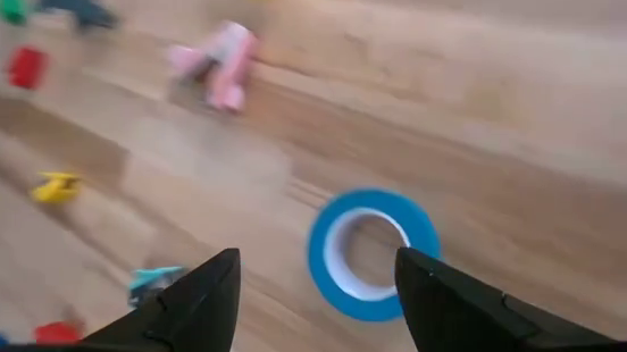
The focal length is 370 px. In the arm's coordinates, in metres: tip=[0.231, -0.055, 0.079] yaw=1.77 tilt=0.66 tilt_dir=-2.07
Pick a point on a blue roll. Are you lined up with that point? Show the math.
Blue roll: at (373, 253)
Going straight down, the gripper lands at: (398, 242)
Error right in the image: about -0.014 m
Error up in the image: about -0.007 m
Image right, in the arm's axes = (cos(yaw), sin(yaw)) = (cos(1.77), sin(1.77)) = (-0.198, 0.980)
Image up, in the arm's axes = (-sin(yaw), cos(yaw)) = (-0.980, -0.198)
Move = error right * image right + error up * image up = -0.014 * (-0.198, 0.980) + (-0.007) * (-0.980, -0.198) = (0.010, -0.012) m
Goal = tip + move = (0.231, -0.055) + (0.010, -0.012) = (0.241, -0.067) m
Length of the move = sqrt(0.010^2 + (-0.012)^2) = 0.016 m
Lined up (within 0.02 m)? 0.016 < 0.02, so yes
